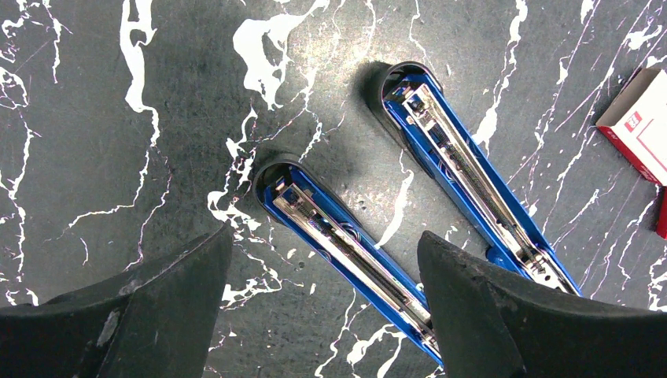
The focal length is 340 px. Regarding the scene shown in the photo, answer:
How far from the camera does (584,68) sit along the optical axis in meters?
0.19

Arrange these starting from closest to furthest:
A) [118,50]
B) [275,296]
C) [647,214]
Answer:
[118,50]
[275,296]
[647,214]

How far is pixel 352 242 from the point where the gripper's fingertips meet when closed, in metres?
0.03

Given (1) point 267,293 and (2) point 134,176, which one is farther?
(1) point 267,293

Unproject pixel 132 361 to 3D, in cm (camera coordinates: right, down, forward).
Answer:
(-4.3, 3.8, 7.5)

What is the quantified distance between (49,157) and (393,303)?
0.19 metres

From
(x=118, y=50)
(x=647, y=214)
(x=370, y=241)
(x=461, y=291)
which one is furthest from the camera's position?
(x=647, y=214)

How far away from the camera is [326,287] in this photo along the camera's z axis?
0.21 meters

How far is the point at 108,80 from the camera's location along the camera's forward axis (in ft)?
0.48

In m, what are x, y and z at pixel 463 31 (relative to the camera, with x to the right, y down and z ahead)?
(0.068, -0.080, 0.168)

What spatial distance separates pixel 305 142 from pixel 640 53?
19.7 cm

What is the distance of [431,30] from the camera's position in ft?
0.54

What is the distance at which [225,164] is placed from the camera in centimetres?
17.0

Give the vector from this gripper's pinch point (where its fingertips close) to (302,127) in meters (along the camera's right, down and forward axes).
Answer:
(-0.010, -0.050, 0.021)

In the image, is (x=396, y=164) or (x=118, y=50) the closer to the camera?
(x=118, y=50)

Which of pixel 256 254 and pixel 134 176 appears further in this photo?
pixel 256 254

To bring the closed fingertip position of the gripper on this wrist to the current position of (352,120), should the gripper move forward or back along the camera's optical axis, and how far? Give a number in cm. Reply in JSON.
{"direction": "forward", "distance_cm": 2.5}

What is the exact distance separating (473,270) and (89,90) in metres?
0.17

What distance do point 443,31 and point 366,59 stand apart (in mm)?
41

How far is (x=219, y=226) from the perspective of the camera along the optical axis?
0.18 m

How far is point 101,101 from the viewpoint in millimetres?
150

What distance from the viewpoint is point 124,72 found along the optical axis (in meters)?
0.15

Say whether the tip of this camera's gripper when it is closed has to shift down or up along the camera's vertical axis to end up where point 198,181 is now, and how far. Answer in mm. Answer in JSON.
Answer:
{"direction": "up", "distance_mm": 23}

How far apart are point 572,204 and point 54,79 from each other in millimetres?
293

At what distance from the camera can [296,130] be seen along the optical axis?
17.0cm

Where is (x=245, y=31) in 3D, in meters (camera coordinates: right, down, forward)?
(-0.037, -0.071, 0.151)
